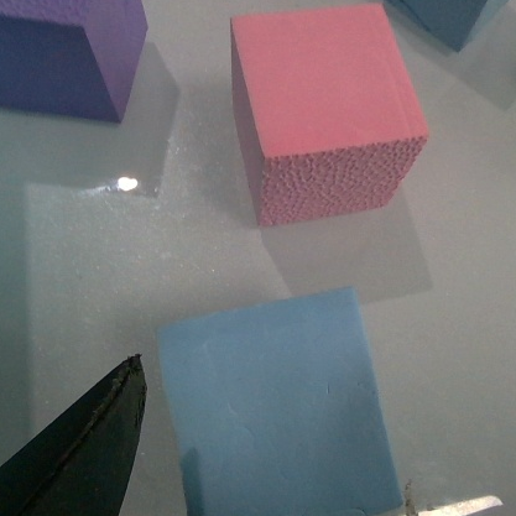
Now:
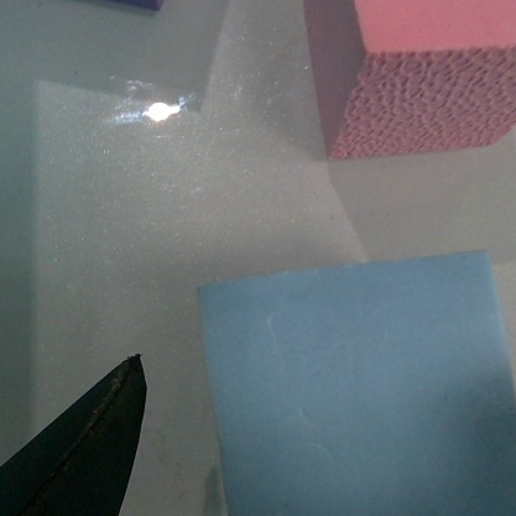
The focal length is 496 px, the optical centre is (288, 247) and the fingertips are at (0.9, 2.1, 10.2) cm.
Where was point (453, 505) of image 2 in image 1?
[336, 460]
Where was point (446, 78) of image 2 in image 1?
[327, 167]
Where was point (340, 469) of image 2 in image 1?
[258, 442]
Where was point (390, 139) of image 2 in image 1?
[302, 209]
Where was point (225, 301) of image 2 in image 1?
[174, 335]
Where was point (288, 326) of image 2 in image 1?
[218, 348]
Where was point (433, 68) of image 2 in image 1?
[315, 162]
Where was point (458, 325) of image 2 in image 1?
[335, 339]
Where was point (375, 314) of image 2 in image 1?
[277, 336]
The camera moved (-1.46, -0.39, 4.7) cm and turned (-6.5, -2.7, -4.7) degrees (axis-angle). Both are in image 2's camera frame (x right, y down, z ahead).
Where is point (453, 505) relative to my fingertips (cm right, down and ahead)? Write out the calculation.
Same point in image 1: (336, 460)
Lens distortion: small
With the camera's turn undone = (336, 460) rotated by (6.5, 2.7, 4.7) degrees = (342, 401)
Shift in x = 342 - 453 = -111 px
Pixels from centre = 342 - 288 = 54 px
Depth = (focal length * move right - pixels from centre * move ahead) / shift = (496 * (-1.46) - 54 * 4.7) / (-111) = (-724.16 - 253.8) / (-111) = -977.96 / (-111) = 8.8 cm
Right of the camera = (x - centre x) * depth / focal length = (453 - 288) * 8.8 / 496 = 2.9 cm
Down from the camera = (y - centre y) * depth / focal length = (505 - 247) * 8.8 / 496 = 4.6 cm
From the fingertips = (right, down, depth) - fingertips = (2.9, 4.6, 8.8) - (0.9, 2.1, 10.2) = (2.0, 2.5, -1.4) cm
Between the fingers? maybe
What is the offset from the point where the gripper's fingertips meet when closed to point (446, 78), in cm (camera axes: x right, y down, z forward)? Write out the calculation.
Same point in image 1: (327, 167)
Lens distortion: small
With the camera's turn undone = (327, 167) rotated by (6.5, 2.7, 4.7) degrees = (361, 112)
Shift in x = 361 - 446 = -85 px
Pixels from centre = 361 - 288 = 73 px
Depth = (focal length * move right - pixels from centre * move ahead) / shift = (496 * (-1.46) - 73 * 4.7) / (-85) = (-724.16 - 343.1) / (-85) = -1067.26 / (-85) = 12.6 cm
Right of the camera = (x - centre x) * depth / focal length = (446 - 288) * 12.6 / 496 = 4.0 cm
Down from the camera = (y - centre y) * depth / focal length = (78 - 247) * 12.6 / 496 = -4.3 cm
From the fingertips = (right, down, depth) - fingertips = (4.0, -4.3, 12.6) - (0.9, 2.1, 10.2) = (3.1, -6.4, 2.4) cm
Between the fingers? no
